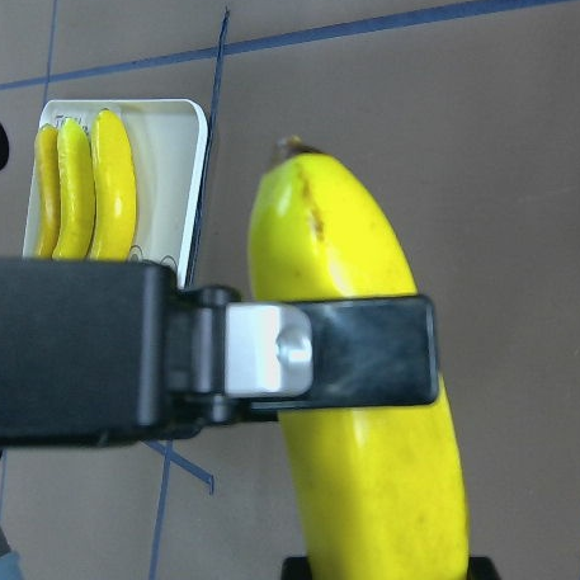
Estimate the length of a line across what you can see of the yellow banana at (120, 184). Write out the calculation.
Actual size ≈ 4.5 cm
Endpoints: (95, 184), (135, 185)
Apparent size = sqrt((135 - 95)^2 + (185 - 184)^2) = 40 px
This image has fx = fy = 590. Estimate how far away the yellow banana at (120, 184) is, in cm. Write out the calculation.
Distance from the camera = focal length * actual size / apparent size = 590 * 4.5 / 40 = 66.4 cm
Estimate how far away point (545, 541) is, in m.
0.335
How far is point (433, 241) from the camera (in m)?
0.393
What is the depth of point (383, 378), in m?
0.117
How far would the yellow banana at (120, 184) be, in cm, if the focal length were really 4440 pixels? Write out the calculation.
Distance from the camera = focal length * actual size / apparent size = 4440 * 4.5 / 40 = 499.5 cm
